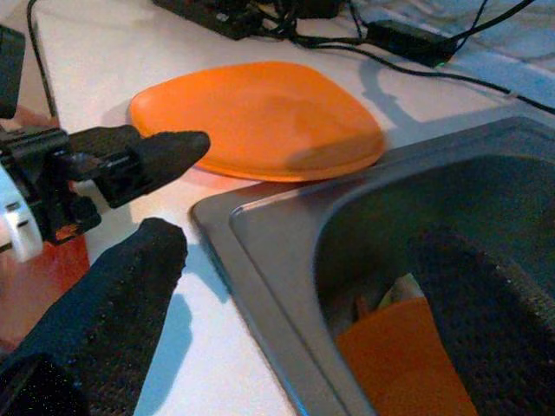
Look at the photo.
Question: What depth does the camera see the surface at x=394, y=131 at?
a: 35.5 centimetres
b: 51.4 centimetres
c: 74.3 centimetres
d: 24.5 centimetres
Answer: a

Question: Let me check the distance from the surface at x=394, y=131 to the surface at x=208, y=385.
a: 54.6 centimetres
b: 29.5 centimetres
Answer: b

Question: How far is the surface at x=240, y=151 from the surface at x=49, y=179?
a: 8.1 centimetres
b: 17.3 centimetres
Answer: b

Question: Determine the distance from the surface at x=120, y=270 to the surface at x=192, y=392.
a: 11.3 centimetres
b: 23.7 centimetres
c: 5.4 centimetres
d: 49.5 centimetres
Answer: a

